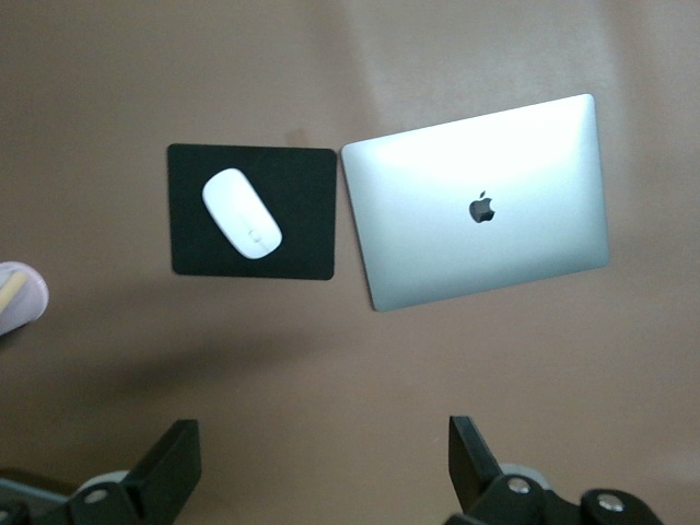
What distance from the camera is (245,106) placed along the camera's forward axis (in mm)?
501

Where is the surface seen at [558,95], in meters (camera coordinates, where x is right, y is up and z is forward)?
(0.243, 0.203, 0.498)

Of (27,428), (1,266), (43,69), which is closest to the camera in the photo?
(43,69)

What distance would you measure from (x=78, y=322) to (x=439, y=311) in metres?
0.472

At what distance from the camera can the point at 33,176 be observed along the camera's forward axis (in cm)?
51.6

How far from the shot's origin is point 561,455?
0.590 meters

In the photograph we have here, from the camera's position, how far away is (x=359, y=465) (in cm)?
59.2

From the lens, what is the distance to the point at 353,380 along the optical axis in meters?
0.567

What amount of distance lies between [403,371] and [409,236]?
181 millimetres

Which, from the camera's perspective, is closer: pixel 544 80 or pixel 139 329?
pixel 544 80

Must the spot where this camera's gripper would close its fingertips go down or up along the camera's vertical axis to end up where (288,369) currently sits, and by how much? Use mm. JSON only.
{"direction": "down", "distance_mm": 73}

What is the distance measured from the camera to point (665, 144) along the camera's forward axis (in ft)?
1.670

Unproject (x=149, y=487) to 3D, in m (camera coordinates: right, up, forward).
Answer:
(-0.056, -0.060, 0.115)

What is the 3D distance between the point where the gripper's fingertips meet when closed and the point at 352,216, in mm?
382

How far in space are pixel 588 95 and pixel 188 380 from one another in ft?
2.019

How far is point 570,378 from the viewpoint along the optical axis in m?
0.568

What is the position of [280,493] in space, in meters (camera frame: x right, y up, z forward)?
(-0.104, -0.324, 0.601)

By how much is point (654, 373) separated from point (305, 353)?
470 mm

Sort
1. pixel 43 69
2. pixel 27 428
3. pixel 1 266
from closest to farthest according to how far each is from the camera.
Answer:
pixel 43 69 → pixel 1 266 → pixel 27 428

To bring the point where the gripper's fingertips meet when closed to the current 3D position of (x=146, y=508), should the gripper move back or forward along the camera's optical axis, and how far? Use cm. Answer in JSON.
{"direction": "back", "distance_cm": 5.3}

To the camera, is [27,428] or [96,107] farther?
[27,428]

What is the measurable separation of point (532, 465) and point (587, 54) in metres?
0.538

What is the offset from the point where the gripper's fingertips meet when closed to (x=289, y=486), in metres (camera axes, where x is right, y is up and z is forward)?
(-0.081, -0.249, 0.435)

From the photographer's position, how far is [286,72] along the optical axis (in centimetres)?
49.4

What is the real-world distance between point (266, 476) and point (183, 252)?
0.334 metres

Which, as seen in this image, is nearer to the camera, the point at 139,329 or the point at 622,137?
the point at 622,137

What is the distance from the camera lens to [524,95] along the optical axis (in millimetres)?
499
